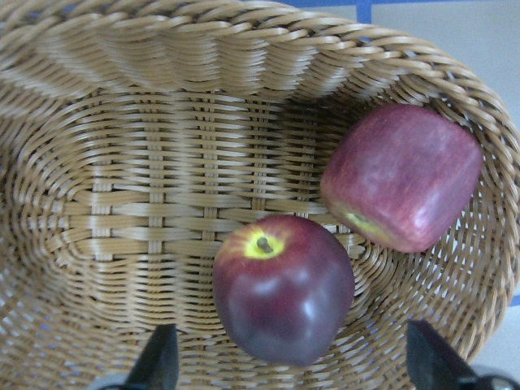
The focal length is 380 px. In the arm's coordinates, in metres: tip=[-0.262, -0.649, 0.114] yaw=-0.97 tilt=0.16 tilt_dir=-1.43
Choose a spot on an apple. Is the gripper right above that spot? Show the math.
Apple: at (284, 276)
Where the gripper would land: (279, 308)
Error right in the picture ≈ 0.002 m
Error up in the picture ≈ 0.014 m
Picture right, in the arm's axes = (cos(yaw), sin(yaw)) = (cos(-0.97), sin(-0.97)) = (0.565, -0.825)
Picture up, in the arm's axes = (-sin(yaw), cos(yaw)) = (0.825, 0.565)
Move = error right * picture right + error up * picture up = 0.002 * (0.565, -0.825) + 0.014 * (0.825, 0.565) = (0.013, 0.006) m
Goal = tip + move = (-0.262, -0.649) + (0.013, 0.006) = (-0.249, -0.643) m
Distance to move = sqrt(0.013^2 + 0.006^2) = 0.014 m
Lined up (within 0.02 m)? 0.014 < 0.02, so yes
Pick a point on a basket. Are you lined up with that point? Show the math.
Basket: at (165, 123)
Where the gripper would land: (279, 308)
Error right in the picture ≈ -0.056 m
Error up in the picture ≈ 0.089 m
Picture right, in the arm's axes = (cos(yaw), sin(yaw)) = (cos(-0.97), sin(-0.97)) = (0.565, -0.825)
Picture up, in the arm's axes = (-sin(yaw), cos(yaw)) = (0.825, 0.565)
Move = error right * picture right + error up * picture up = -0.056 * (0.565, -0.825) + 0.089 * (0.825, 0.565) = (0.042, 0.096) m
Goal = tip + move = (-0.262, -0.649) + (0.042, 0.096) = (-0.220, -0.553) m
Distance to move = sqrt(0.042^2 + 0.096^2) = 0.105 m
Lined up (within 0.02 m)? 0.105 >= 0.02, so no
